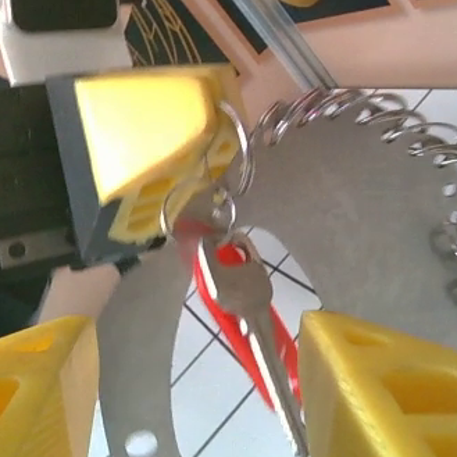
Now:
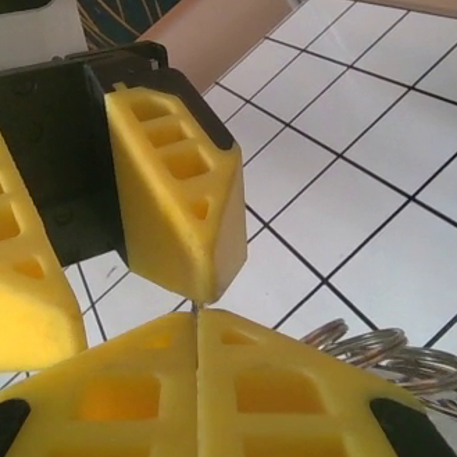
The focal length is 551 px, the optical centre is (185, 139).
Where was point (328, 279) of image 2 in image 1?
hidden
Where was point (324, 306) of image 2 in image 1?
hidden
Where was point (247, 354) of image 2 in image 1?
on the gripper
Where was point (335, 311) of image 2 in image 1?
hidden
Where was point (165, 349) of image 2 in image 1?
on the gripper
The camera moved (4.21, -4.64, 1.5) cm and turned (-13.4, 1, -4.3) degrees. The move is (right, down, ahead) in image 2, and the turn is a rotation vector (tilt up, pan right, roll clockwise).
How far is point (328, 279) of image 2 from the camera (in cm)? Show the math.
In image 1: hidden, so can't triangulate
Estimated depth ≈ 45.1 cm
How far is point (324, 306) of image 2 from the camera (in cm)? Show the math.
In image 1: hidden, so can't triangulate
Estimated depth ≈ 43.5 cm
